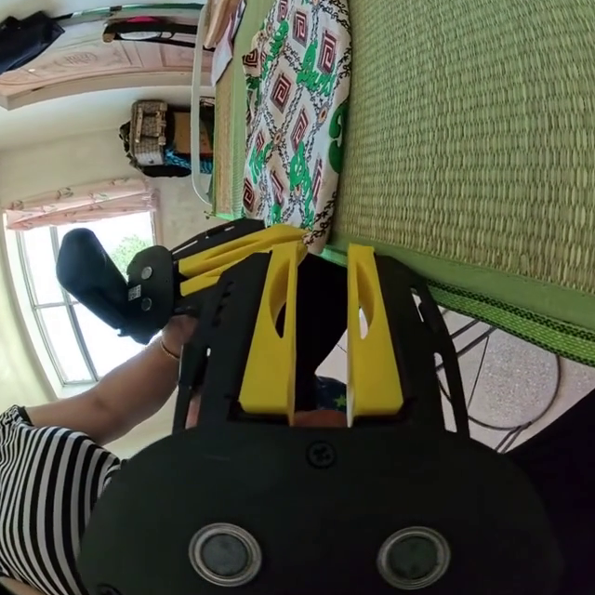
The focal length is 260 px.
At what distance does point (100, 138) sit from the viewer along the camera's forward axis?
223.4cm

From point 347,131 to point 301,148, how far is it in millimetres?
93

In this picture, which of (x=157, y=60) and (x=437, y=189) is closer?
(x=437, y=189)

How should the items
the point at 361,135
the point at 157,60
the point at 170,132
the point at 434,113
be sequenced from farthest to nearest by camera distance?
the point at 170,132, the point at 157,60, the point at 361,135, the point at 434,113

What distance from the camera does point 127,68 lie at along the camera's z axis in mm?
1307

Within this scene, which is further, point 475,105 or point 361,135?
point 361,135

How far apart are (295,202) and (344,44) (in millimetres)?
229

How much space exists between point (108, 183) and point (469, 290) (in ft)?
11.840

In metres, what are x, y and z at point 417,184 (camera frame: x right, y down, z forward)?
(0.091, -0.083, 0.169)

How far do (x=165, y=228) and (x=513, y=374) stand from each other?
3570 millimetres

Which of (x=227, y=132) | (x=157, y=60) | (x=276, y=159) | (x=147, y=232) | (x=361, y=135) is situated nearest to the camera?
(x=361, y=135)

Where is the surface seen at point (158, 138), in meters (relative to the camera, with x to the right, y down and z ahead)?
(-1.391, -1.465, 2.003)

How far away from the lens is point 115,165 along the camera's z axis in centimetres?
245.6

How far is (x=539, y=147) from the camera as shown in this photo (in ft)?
0.275

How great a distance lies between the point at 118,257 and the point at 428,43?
3.813 meters

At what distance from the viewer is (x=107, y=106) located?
5.631 feet

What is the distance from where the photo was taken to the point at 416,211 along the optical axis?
0.176m

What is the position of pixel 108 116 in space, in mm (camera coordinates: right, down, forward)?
(-2148, -1848, 1942)

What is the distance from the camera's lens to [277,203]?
42.7 centimetres

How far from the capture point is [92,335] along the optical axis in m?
3.277

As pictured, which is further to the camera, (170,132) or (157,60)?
(170,132)

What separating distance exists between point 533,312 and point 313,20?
0.417 metres

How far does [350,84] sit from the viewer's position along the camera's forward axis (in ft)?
0.722
